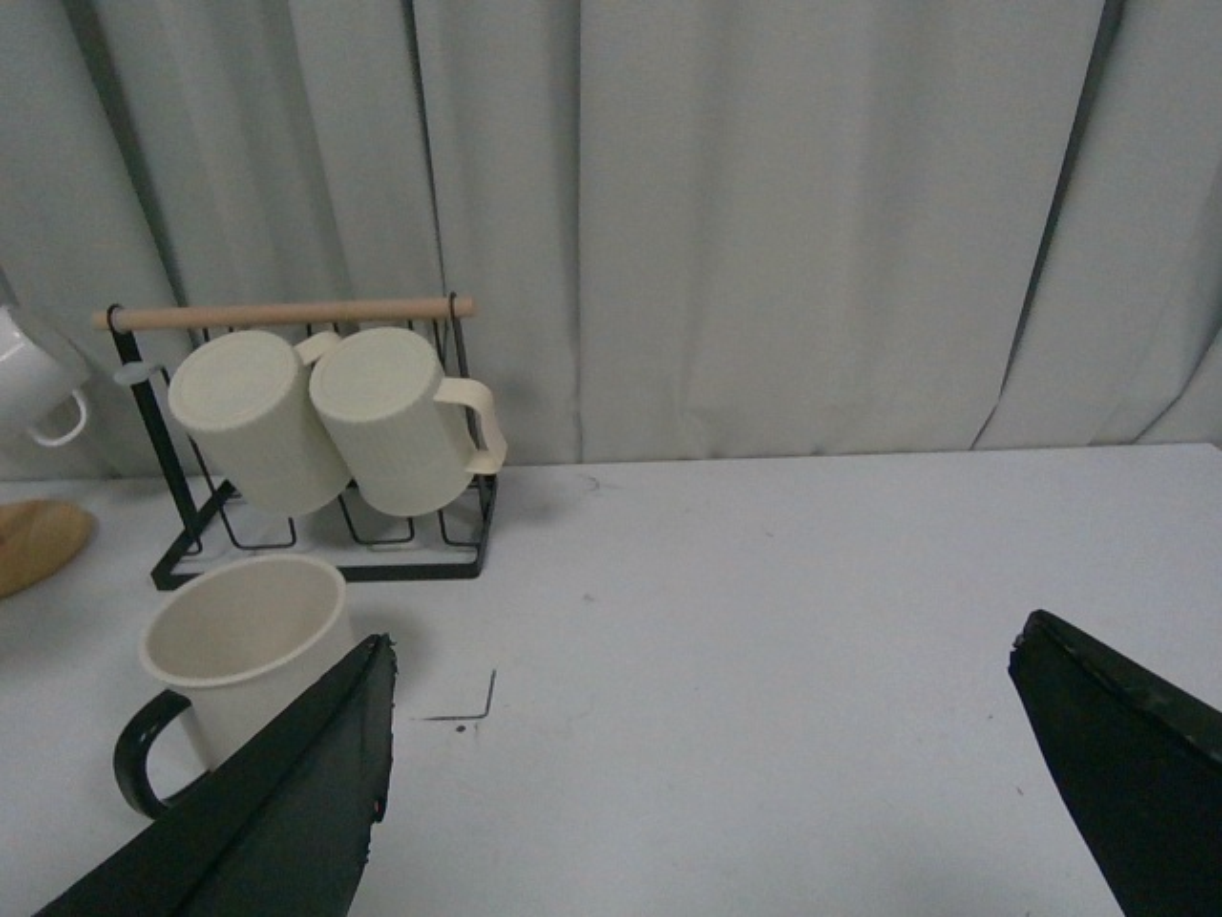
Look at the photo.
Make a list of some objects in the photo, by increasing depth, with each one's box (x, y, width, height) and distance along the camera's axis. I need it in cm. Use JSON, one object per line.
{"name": "white mug", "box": [139, 554, 216, 214], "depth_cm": 41.4}
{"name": "white mug", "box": [309, 327, 197, 189], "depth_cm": 42.6}
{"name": "white mug", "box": [168, 331, 183, 185], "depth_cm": 42.6}
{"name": "white mug", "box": [0, 306, 90, 141], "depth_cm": 48.4}
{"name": "black dish rack", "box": [95, 294, 401, 296], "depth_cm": 54.5}

